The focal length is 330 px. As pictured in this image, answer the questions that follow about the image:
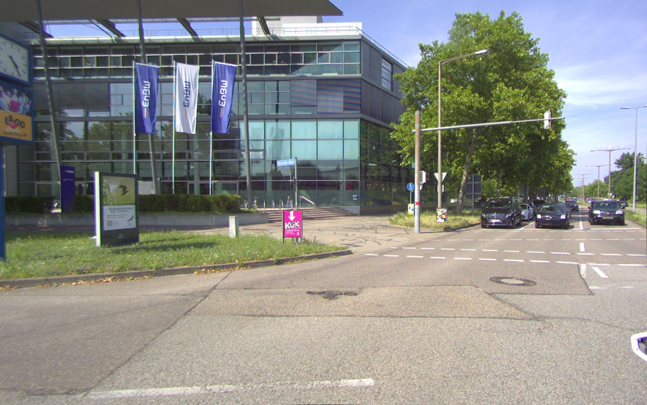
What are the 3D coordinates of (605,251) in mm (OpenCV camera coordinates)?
(8768, 1411, 10415)

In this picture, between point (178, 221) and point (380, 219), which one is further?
point (380, 219)

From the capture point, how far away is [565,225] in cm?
2034

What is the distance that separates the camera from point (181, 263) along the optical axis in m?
8.19

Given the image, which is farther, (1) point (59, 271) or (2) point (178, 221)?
(2) point (178, 221)

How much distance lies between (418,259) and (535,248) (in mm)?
4880

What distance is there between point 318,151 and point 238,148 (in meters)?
7.95

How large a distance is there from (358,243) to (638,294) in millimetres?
8218

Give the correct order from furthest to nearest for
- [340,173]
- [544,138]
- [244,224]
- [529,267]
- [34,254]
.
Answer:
[544,138], [340,173], [244,224], [34,254], [529,267]

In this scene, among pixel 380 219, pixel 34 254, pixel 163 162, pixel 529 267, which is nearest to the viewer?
pixel 529 267

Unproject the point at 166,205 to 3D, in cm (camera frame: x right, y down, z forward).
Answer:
(-997, 0, 2077)

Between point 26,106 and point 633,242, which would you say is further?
point 633,242

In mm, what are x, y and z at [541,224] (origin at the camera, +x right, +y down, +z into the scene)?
(13853, 1189, 21369)

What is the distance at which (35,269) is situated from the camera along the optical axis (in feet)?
23.4

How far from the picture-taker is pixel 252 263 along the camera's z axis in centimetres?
897

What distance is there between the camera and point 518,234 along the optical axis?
15.8 metres

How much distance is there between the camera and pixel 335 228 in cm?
1743

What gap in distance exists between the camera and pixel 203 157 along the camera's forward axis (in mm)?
39032

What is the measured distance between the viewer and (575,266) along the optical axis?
810 cm

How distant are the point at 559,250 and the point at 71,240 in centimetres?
1686

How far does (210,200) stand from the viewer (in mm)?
20686

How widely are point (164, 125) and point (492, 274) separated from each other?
34.8 metres

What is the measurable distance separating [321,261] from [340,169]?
23868mm
